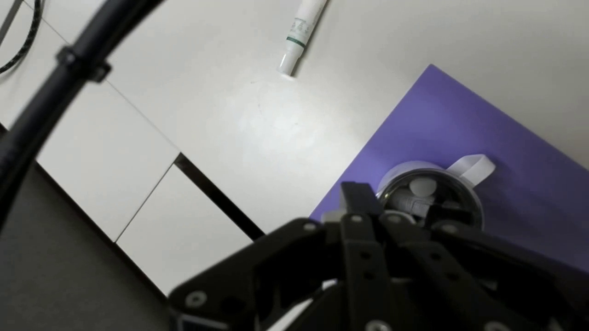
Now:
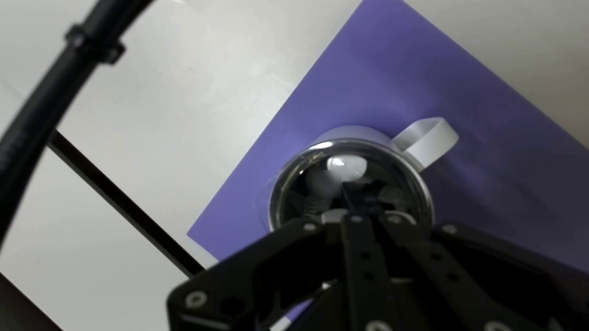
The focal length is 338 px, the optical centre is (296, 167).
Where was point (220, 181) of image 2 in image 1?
[316, 203]
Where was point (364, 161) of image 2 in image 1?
[435, 182]
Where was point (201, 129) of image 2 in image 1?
[303, 165]
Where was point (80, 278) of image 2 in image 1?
hidden
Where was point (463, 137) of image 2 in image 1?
[500, 167]
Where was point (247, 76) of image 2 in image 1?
[338, 128]
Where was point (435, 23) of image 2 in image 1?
[474, 88]
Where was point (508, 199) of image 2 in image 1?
[540, 213]
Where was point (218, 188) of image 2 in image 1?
[315, 208]
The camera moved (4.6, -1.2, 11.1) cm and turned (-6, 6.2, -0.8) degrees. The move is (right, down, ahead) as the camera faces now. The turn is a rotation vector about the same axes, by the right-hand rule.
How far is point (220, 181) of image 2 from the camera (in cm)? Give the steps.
Same point in image 1: (316, 203)
Lens distortion: small
With the camera's turn undone = (316, 203) rotated by (6, -6.2, 0.8) degrees = (279, 167)
Parallax in x = 279 - 220 = 59 px
Pixels from centre = 279 - 296 = -17 px
Depth = (focal length * move right - pixels from centre * move ahead) / parallax = (338 * 4.6 - (-17) * 11.1) / 59 = (1554.8 - (-188.7)) / 59 = 1743.5 / 59 = 29.6 cm
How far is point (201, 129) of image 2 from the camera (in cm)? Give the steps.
Same point in image 1: (303, 165)
Lens distortion: small
With the camera's turn undone = (303, 165) rotated by (6, -6.2, 0.8) degrees = (267, 129)
Parallax in x = 267 - 201 = 66 px
Pixels from centre = 267 - 296 = -29 px
Depth = (focal length * move right - pixels from centre * move ahead) / parallax = (338 * 4.6 - (-29) * 11.1) / 66 = (1554.8 - (-321.9)) / 66 = 1876.7 / 66 = 28.4 cm
